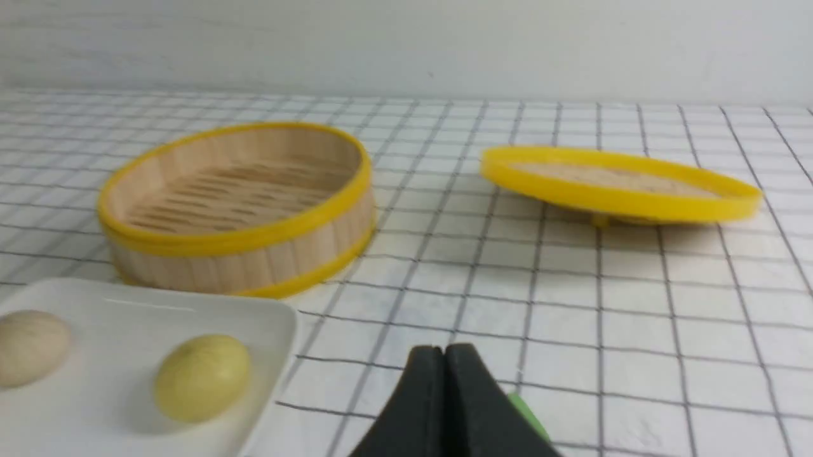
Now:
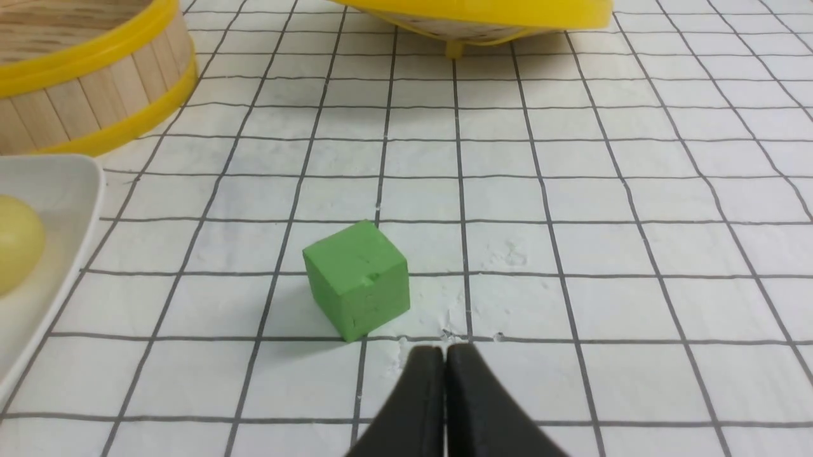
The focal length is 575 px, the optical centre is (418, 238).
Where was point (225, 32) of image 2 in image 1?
[399, 190]
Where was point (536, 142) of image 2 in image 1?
[677, 318]
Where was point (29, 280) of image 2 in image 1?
[236, 404]
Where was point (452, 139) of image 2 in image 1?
[594, 308]
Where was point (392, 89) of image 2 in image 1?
[540, 253]
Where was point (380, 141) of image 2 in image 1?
[525, 303]
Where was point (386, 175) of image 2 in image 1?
[530, 337]
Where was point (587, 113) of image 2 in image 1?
[730, 292]
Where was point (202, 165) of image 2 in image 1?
[373, 313]
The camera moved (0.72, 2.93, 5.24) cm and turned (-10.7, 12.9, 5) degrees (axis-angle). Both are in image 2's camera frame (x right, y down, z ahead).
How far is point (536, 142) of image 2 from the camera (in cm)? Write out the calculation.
Match in image 1: (677, 318)
Lens distortion: small
With the camera's turn undone = (677, 318) rotated by (10.7, -12.9, -5) degrees = (533, 192)
Parallax in y = 192 − 142 = 50 px
Pixels from centre = 192 − 238 = -46 px
Depth = (focal length × move down − pixels from centre × move ahead) ÷ parallax = (575 × 2.93 − (-46) × 5.24) ÷ 50 = (1684.75 − (-241.04)) ÷ 50 = 1925.79 ÷ 50 = 38.5 cm
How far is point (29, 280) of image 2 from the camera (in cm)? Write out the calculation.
Match in image 1: (236, 404)
Lens distortion: small
With the camera's turn undone = (236, 404) rotated by (10.7, -12.9, -5) degrees = (103, 325)
Parallax in x = 103 − 29 = 74 px
Pixels from centre = 103 − 418 = -315 px
Depth = (focal length × move right − pixels from centre × move ahead) ÷ parallax = (575 × 0.72 − (-315) × 5.24) ÷ 74 = (414 − (-1650.6)) ÷ 74 = 2064.6 ÷ 74 = 27.9 cm
